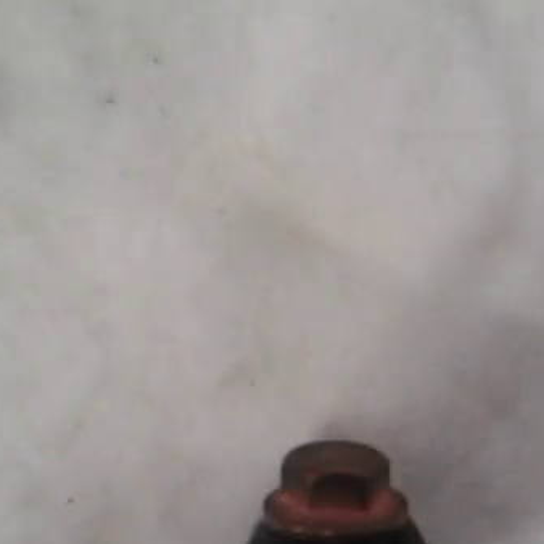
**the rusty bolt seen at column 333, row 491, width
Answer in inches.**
0.7 in.

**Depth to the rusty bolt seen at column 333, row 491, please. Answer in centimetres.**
10.8 cm.

